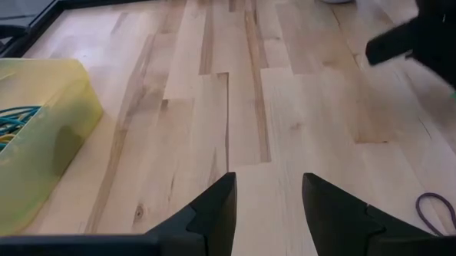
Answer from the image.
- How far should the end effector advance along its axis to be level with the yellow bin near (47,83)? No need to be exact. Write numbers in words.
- twenty-one centimetres
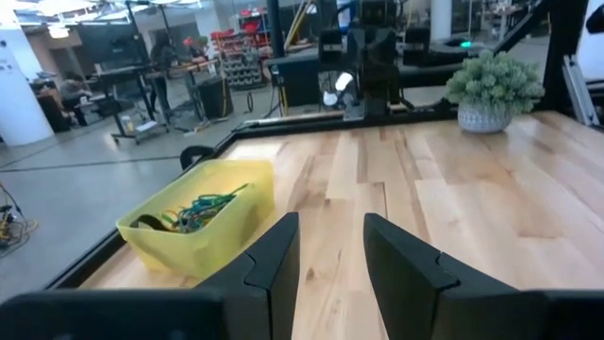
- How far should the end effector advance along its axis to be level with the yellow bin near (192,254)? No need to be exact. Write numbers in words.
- thirteen centimetres
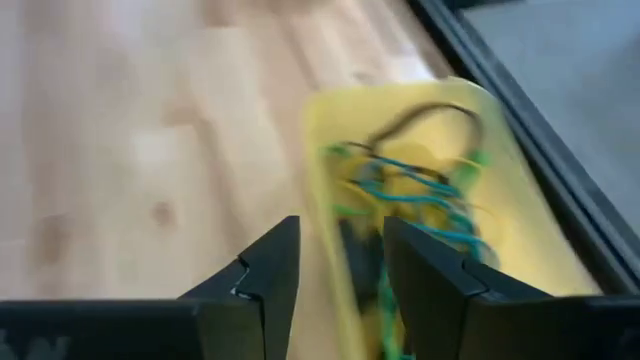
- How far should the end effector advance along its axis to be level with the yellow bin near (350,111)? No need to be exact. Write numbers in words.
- twelve centimetres
